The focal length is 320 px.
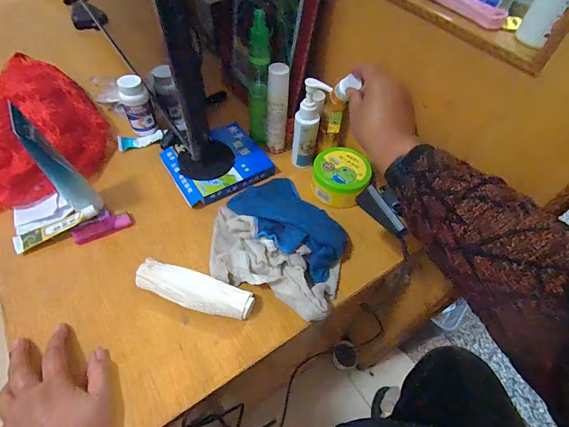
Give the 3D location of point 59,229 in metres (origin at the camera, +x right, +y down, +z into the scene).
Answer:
(-0.336, 0.024, 0.479)

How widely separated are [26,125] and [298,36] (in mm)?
394

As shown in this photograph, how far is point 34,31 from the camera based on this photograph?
803 mm

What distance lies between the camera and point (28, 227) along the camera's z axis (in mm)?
484

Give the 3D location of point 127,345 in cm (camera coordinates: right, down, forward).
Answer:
(-19.4, 16.2, 39.7)

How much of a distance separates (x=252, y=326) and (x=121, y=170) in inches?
14.32

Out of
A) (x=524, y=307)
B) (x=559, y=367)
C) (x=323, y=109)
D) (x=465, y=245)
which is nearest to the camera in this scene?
(x=559, y=367)

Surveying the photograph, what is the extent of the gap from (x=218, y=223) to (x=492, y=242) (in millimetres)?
361

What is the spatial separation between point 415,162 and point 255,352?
0.293 m

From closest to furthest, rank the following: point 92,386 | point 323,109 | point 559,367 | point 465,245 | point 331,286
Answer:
point 559,367 → point 465,245 → point 92,386 → point 331,286 → point 323,109

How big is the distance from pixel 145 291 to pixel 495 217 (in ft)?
1.371

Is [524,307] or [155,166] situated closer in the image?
[524,307]

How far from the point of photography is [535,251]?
0.794ft

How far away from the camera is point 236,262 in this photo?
1.446ft

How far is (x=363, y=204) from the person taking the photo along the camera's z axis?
0.393 metres

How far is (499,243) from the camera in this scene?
26.2 centimetres

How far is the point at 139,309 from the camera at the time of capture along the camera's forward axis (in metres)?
0.426

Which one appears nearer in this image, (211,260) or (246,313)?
(246,313)

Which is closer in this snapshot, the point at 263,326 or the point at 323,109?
the point at 263,326

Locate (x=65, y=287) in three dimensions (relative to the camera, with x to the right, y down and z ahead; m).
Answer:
(-0.297, 0.101, 0.436)

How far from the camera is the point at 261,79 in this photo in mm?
528

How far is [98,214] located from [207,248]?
6.96 inches

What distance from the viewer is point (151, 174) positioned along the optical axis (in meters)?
0.561
